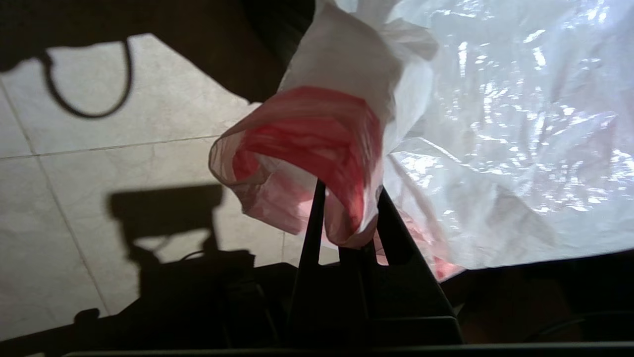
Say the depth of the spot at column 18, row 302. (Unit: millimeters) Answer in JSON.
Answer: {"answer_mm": 457}
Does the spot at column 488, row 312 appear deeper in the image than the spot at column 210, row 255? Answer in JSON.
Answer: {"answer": true}
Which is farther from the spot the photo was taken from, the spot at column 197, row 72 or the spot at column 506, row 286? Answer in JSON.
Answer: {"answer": "spot at column 506, row 286"}
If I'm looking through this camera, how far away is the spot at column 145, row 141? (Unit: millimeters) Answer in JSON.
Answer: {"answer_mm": 403}
